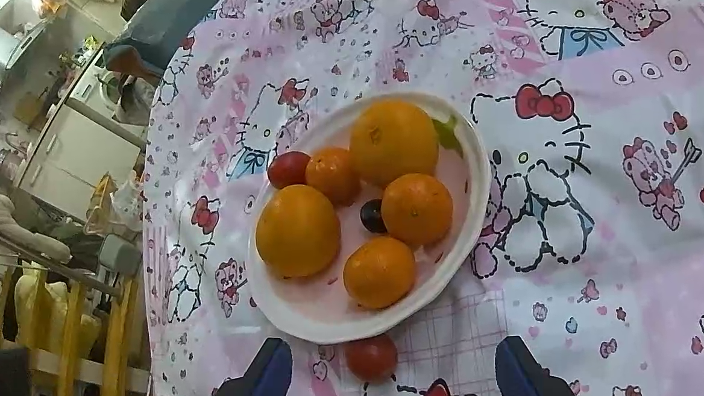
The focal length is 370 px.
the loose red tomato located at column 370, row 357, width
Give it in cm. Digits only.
3.0

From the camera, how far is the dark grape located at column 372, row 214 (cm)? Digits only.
25.0

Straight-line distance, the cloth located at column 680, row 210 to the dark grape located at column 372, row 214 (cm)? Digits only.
19.2

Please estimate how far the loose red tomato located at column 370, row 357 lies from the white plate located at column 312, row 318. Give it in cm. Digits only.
5.6

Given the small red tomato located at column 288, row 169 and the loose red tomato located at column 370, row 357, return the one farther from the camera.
small red tomato

